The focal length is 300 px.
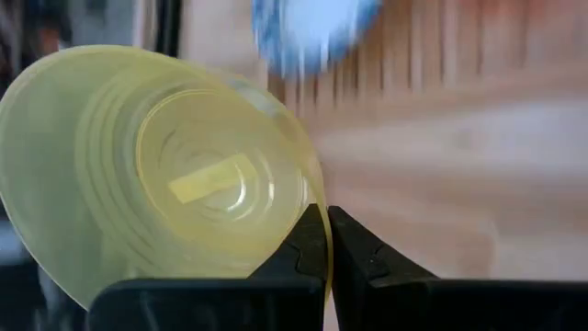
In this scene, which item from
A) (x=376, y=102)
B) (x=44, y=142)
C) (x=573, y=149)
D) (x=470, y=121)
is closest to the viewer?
(x=44, y=142)

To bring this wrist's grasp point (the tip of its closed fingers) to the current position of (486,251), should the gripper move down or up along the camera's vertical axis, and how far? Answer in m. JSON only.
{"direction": "down", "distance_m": 0.045}

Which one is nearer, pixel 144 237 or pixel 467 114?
pixel 144 237

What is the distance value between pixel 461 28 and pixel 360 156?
5.47 inches

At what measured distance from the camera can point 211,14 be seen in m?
0.517

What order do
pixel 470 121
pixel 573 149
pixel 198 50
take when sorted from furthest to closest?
pixel 198 50 → pixel 470 121 → pixel 573 149

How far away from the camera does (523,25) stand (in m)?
0.212

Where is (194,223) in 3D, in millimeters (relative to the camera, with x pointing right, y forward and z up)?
(-48, 138, -26)

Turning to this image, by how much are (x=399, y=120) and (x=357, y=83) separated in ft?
0.206

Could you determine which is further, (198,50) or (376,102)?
(198,50)

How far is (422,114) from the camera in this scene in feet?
0.859

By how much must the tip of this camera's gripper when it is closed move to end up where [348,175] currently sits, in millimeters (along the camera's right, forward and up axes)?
(43, 203, 11)

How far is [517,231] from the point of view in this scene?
21.1cm

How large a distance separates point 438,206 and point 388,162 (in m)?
0.060

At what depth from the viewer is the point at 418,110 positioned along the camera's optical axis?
0.264 metres

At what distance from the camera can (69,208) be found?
12.6 centimetres

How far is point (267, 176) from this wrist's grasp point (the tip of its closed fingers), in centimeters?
3.5

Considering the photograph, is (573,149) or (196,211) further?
(573,149)

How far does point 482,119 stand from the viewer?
0.229m

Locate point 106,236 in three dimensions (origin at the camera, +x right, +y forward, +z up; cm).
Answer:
(-8.6, 13.3, -3.1)

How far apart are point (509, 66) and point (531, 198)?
0.317 feet

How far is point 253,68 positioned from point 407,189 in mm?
284

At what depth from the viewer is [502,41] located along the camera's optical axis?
221 millimetres

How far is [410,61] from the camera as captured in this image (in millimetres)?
271

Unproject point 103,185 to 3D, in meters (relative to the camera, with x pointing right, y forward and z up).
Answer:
(-0.086, 0.130, -0.007)

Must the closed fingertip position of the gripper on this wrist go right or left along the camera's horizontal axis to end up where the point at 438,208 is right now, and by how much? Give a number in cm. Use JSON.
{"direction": "right", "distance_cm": 10.8}

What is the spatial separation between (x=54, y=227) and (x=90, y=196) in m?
0.018
